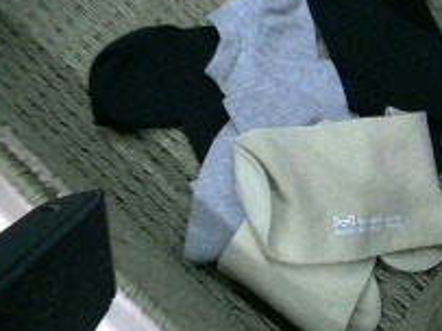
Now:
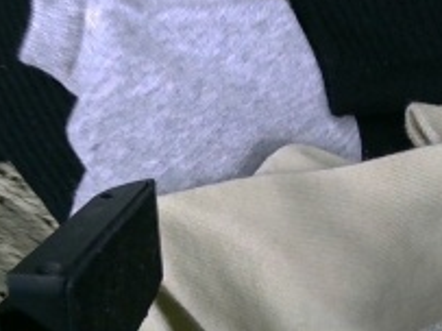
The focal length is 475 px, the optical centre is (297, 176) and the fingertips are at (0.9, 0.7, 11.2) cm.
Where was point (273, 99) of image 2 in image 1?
[322, 102]
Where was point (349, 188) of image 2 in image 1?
[355, 130]
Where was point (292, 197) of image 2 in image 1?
[329, 135]
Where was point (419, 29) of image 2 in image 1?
[393, 79]
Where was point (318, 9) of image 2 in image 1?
[346, 68]
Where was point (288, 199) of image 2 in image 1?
[327, 136]
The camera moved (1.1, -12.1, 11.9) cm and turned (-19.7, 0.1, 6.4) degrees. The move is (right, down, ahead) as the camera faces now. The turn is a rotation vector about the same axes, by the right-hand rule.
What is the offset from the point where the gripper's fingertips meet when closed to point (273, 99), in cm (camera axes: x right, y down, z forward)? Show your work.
Same point in image 1: (322, 102)
Lens distortion: small
Corrected for the turn = (322, 102) rotated by (19.7, -0.1, -6.4) degrees = (305, -85)
Shift in y = -85 - 99 = -184 px
Pixels from centre = -85 - 176 = -261 px
Depth = (focal length * move down - pixels from centre * move ahead) / shift = (475 * (-12.1) - (-261) * 11.9) / (-184) = (-5747.5 - (-3105.9)) / (-184) = -2641.6 / (-184) = 14.4 cm
Right of the camera = (x - centre x) * depth / focal length = (273 - 297) * 14.4 / 475 = -0.7 cm
Down from the camera = (y - centre y) * depth / focal length = (99 - 176) * 14.4 / 475 = -2.3 cm
Offset = (right, down, depth) - fingertips = (-0.7, -2.3, 14.4) - (0.9, 0.7, 11.2) = (-1.6, -3.0, 3.2) cm
Between the fingers? no
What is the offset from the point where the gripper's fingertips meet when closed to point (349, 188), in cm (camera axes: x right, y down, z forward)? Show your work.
Same point in image 1: (355, 130)
Lens distortion: small
Corrected for the turn = (355, 130) rotated by (19.7, -0.1, -6.4) degrees = (344, -55)
Shift in y = -55 - 188 = -243 px
Pixels from centre = -55 - 176 = -231 px
Depth = (focal length * move down - pixels from centre * move ahead) / shift = (475 * (-12.1) - (-231) * 11.9) / (-243) = (-5747.5 - (-2748.9)) / (-243) = -2998.6 / (-243) = 12.3 cm
Right of the camera = (x - centre x) * depth / focal length = (349 - 297) * 12.3 / 475 = 1.3 cm
Down from the camera = (y - centre y) * depth / focal length = (188 - 176) * 12.3 / 475 = 0.3 cm
Offset = (right, down, depth) - fingertips = (1.3, 0.3, 12.3) - (0.9, 0.7, 11.2) = (0.4, -0.4, 1.1) cm
Between the fingers? maybe
